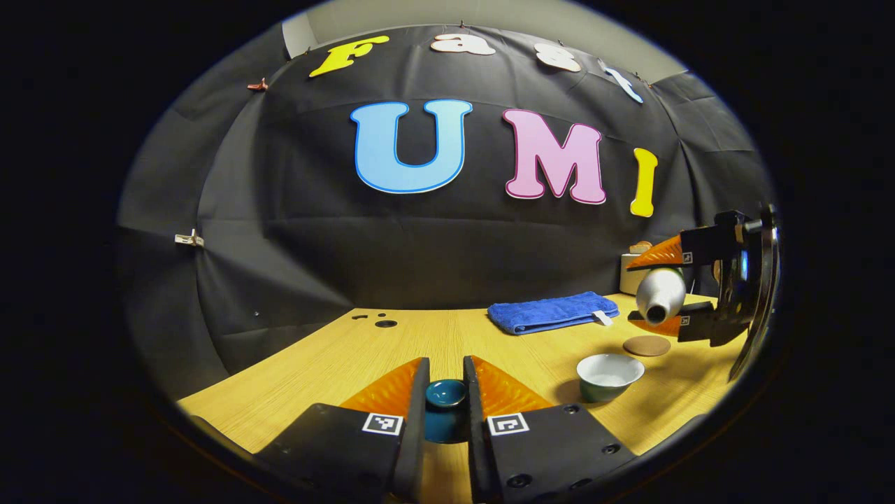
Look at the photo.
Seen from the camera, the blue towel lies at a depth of 48.9 cm.
